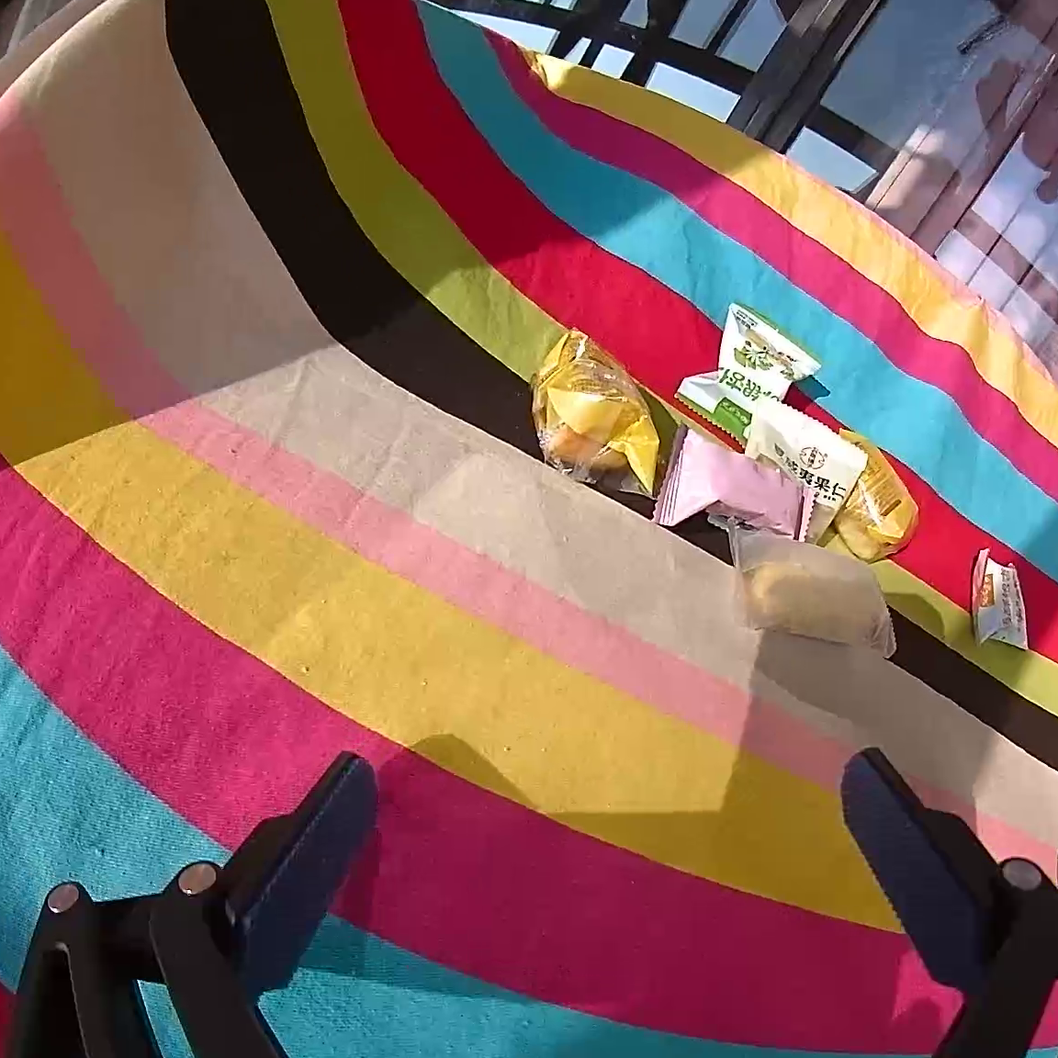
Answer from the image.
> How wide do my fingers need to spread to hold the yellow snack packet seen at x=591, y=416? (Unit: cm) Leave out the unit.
4.1
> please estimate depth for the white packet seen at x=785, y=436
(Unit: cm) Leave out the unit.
26.5
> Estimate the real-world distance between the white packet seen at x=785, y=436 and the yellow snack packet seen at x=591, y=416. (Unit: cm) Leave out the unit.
11.8
